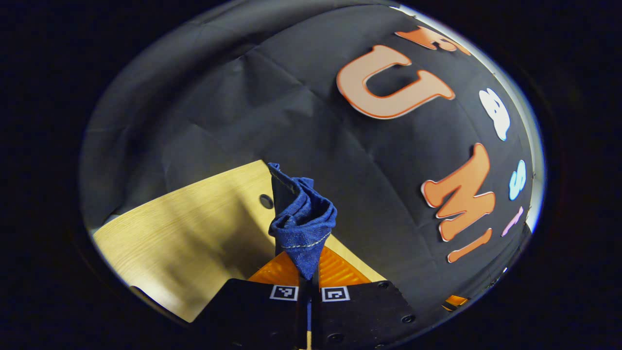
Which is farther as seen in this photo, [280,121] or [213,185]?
[280,121]

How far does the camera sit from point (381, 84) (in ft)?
1.195

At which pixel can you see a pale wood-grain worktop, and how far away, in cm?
(194, 228), 24.4 cm

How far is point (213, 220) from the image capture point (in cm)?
30.0

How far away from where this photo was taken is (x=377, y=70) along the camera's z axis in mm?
339

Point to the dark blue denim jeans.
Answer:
(302, 221)

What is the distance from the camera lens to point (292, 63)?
0.372 m

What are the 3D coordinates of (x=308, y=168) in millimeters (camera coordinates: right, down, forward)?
(-14, -41, 562)

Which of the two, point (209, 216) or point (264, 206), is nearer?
point (209, 216)

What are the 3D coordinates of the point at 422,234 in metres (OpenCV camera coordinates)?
(0.461, 0.262, 0.489)

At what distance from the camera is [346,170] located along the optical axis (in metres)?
0.512

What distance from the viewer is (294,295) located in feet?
0.195

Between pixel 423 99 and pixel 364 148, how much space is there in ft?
0.885

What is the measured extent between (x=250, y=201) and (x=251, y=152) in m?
0.256

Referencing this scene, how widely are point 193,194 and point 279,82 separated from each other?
1.544 feet

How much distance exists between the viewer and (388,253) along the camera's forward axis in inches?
23.19

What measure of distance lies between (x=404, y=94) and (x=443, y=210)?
47.1cm

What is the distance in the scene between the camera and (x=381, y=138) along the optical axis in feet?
1.397

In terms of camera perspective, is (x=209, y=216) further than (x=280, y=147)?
No
